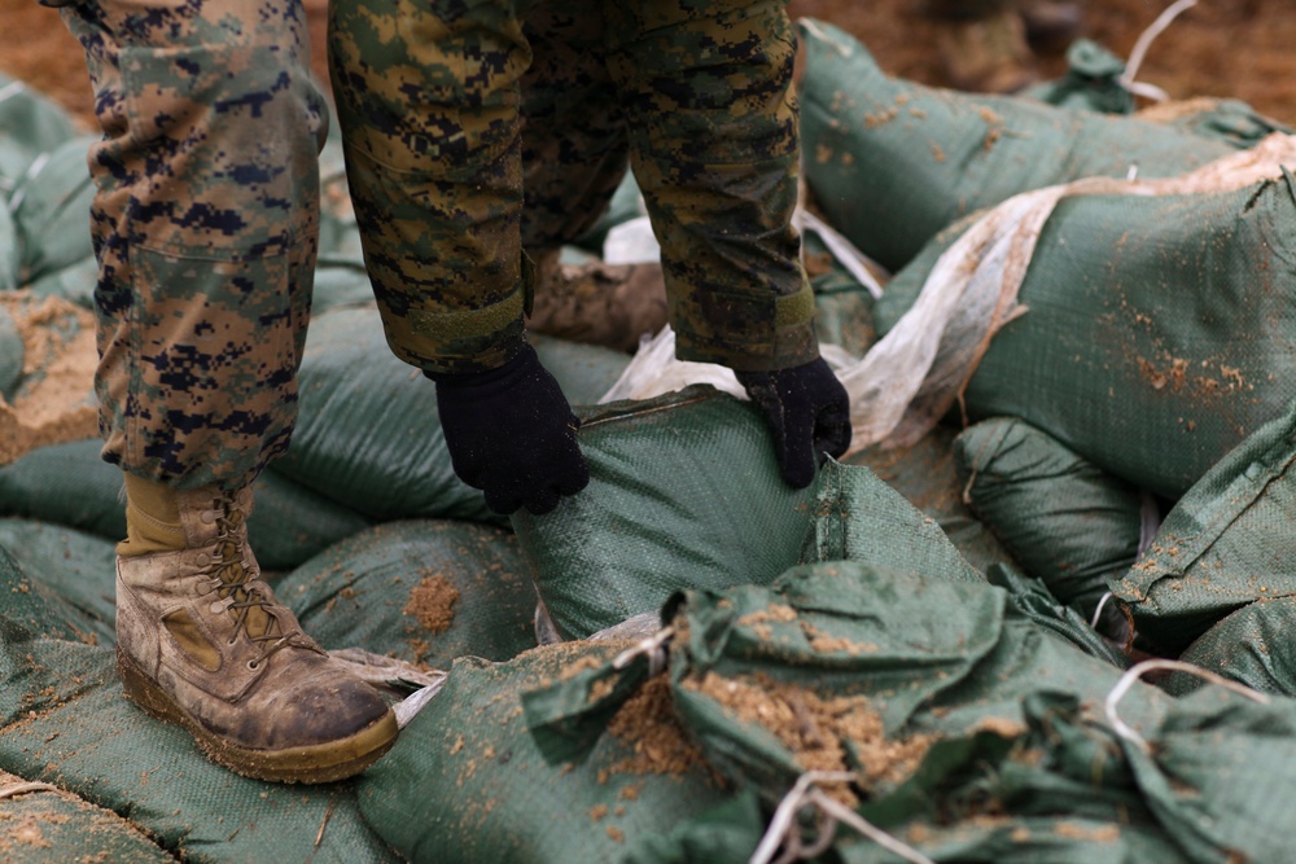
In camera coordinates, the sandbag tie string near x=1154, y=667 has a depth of 138 cm.
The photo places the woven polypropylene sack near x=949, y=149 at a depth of 214 cm.
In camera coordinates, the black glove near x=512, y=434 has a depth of 158 cm.
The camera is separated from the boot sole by 153 cm.
